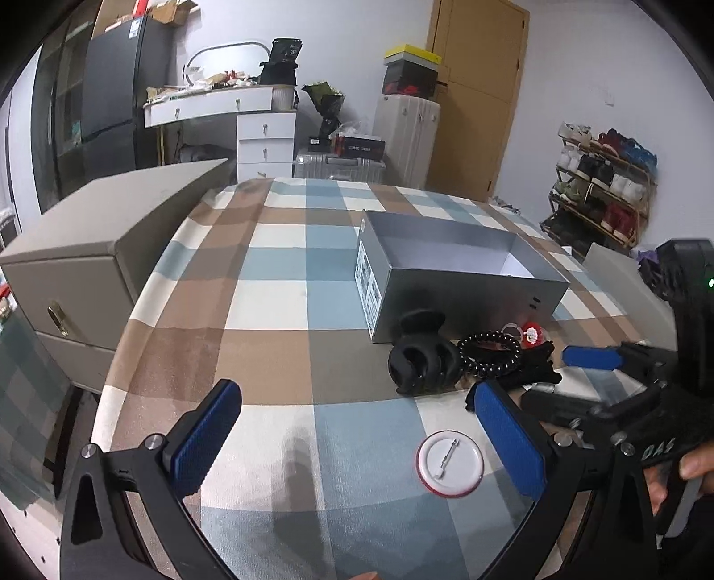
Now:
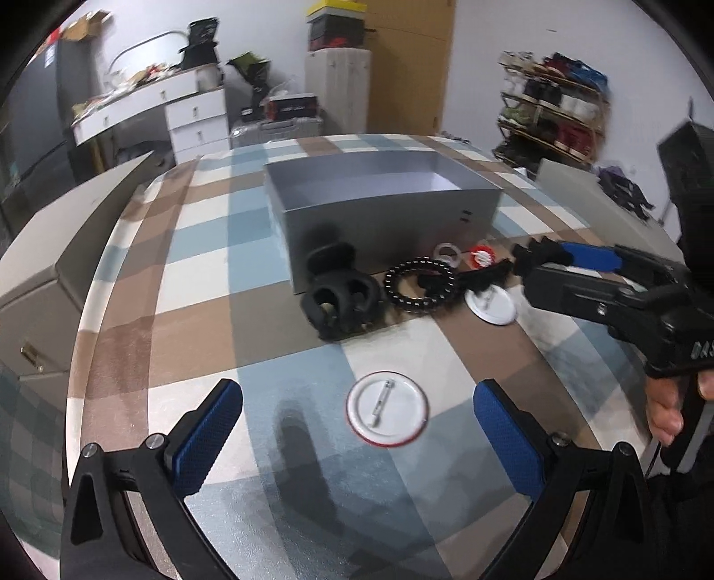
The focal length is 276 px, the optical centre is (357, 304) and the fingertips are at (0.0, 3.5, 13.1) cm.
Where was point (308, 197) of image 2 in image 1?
[394, 253]
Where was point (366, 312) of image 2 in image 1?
[448, 376]
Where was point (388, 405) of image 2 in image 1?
[452, 461]
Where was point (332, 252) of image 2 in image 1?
[427, 316]
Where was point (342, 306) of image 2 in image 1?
[430, 368]
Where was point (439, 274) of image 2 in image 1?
[507, 350]
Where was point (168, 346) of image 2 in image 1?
[236, 366]
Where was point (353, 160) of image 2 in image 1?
[438, 227]
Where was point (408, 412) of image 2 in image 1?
[468, 470]
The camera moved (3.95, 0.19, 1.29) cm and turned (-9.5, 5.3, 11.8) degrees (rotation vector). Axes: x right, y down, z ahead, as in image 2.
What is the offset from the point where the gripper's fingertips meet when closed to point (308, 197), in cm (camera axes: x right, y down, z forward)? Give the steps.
In image 1: (394, 253)
Lens distortion: too large to triangulate
Depth by eye ≈ 23.8 cm
Right of the camera ≈ -4.6 cm
Down from the camera ≈ -9.9 cm
Offset = (right, down, depth) − fingertips = (-4.6, -9.9, 23.8) − (0.0, 3.5, 13.1) = (-4.6, -13.4, 10.7) cm
Between the fingers? no
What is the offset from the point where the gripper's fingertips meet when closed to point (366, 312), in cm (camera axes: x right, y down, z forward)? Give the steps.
In image 1: (448, 376)
Lens distortion: too large to triangulate
Depth by eye ≈ 15.1 cm
Right of the camera = (x − centre x) × depth / focal length = (366 − 357) × 15.1 / 276 = 0.5 cm
Down from the camera = (y − centre y) × depth / focal length = (312 − 304) × 15.1 / 276 = 0.4 cm
Offset = (right, down, depth) − fingertips = (0.5, 0.4, 15.1) − (0.0, 3.5, 13.1) = (0.5, -3.1, 2.0) cm
Between the fingers? no
